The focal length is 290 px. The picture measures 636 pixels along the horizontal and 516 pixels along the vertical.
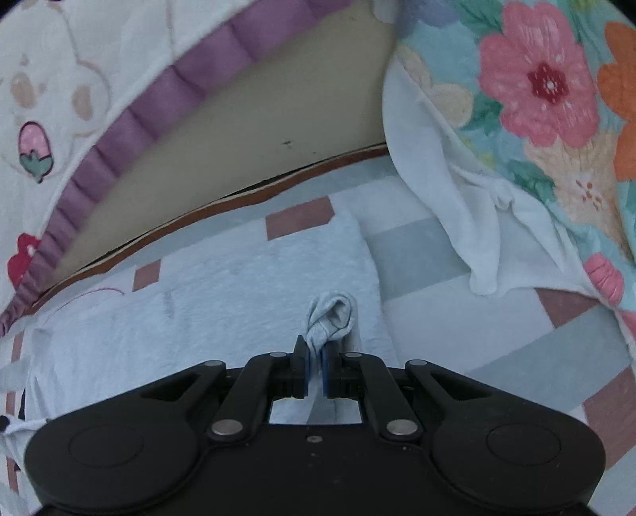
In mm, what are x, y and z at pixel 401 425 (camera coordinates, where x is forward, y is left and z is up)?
(56, -19, -33)

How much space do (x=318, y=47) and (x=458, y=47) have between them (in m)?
0.13

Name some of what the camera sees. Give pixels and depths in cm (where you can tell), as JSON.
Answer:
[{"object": "white cloth", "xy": [449, 206], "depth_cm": 21.1}, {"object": "flowered quilt", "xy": [549, 103]}]

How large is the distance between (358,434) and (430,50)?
0.969ft

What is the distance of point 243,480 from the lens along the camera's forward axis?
41mm

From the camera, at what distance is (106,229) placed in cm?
32.2

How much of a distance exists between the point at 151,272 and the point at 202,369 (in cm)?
24.4

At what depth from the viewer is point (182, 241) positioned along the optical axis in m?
0.29

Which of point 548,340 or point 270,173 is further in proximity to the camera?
point 270,173

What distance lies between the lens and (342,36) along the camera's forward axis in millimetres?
204

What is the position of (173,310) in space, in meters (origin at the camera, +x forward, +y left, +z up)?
(0.246, 0.128, -0.034)

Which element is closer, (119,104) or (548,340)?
(548,340)

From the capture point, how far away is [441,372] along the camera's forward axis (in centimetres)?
8.2

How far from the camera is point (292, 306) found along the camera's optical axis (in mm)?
216

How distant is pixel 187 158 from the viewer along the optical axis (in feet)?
0.92

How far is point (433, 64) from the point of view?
0.684 ft

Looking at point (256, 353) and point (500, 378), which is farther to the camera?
point (256, 353)

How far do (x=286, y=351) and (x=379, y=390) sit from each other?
5.19 inches
